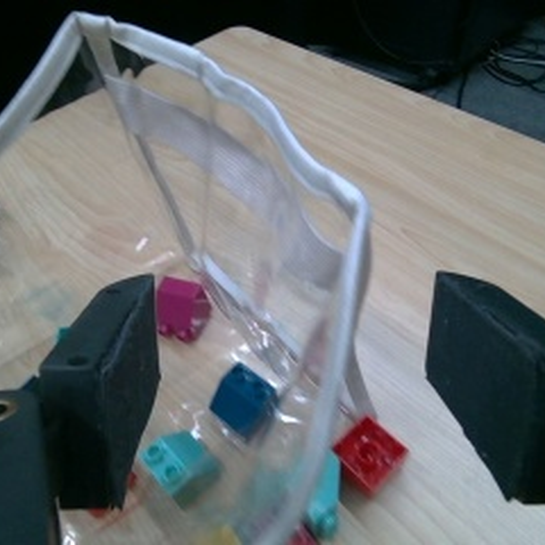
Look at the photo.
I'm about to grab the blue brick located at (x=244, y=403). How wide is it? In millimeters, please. Something like 33 mm.
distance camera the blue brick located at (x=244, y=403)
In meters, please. Its depth is about 0.294 m.
